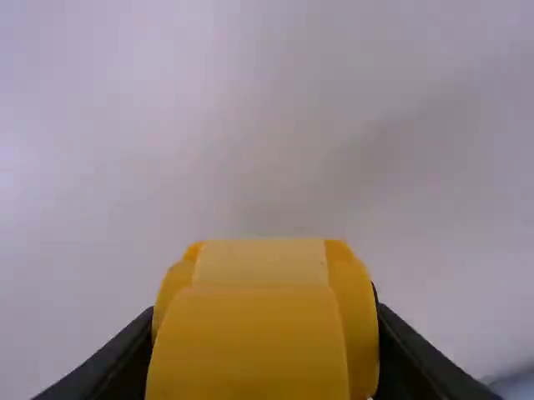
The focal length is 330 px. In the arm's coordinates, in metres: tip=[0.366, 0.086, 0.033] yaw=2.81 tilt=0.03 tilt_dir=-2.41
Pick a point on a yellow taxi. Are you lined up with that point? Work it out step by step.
Yellow taxi: pixel (250, 333)
Going straight down, the gripper lands at: (267, 218)
Offset right in the picture ~ -0.004 m
Offset up in the picture ~ 0.024 m (measured in the arm's xy plane; from this camera angle, the point appears below the landing spot)
Picture right, in the arm's axes = (cos(yaw), sin(yaw)) = (cos(2.81), sin(2.81)) = (-0.946, 0.326)
Picture up, in the arm's axes = (-sin(yaw), cos(yaw)) = (-0.326, -0.946)
Move = offset right * picture right + offset up * picture up = -0.004 * (-0.946, 0.326) + 0.024 * (-0.326, -0.946) = (-0.004, -0.024) m
Target = tip + move = (0.366, 0.086) + (-0.004, -0.024) = (0.362, 0.062) m
Distance to move = sqrt((-0.004)**2 + (-0.024)**2) = 0.024 m
Lined up (within 0.02 m)? 0.024 >= 0.02, so no
